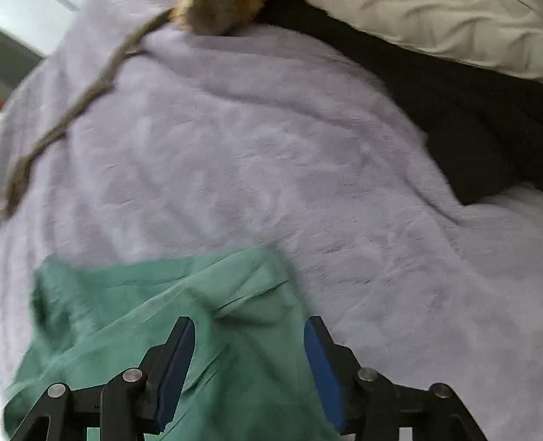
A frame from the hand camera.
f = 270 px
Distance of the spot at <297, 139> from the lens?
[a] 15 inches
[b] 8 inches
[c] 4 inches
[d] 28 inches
b

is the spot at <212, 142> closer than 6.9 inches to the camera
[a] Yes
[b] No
b

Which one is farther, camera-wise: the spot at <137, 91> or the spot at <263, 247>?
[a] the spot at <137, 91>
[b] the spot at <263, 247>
a

